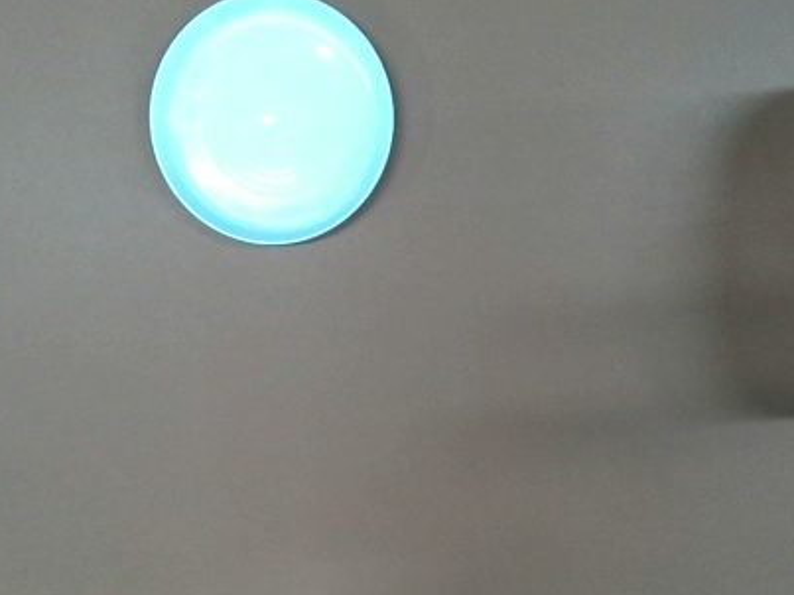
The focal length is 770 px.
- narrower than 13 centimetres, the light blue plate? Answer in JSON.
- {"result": false}
